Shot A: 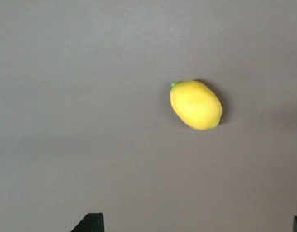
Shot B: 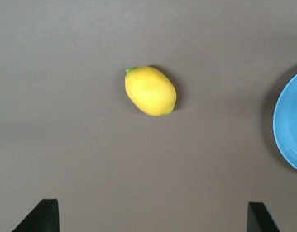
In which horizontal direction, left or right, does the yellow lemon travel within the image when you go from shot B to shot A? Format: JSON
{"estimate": "right"}
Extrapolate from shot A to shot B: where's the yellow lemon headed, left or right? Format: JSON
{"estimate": "left"}
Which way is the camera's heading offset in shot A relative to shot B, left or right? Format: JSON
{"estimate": "left"}
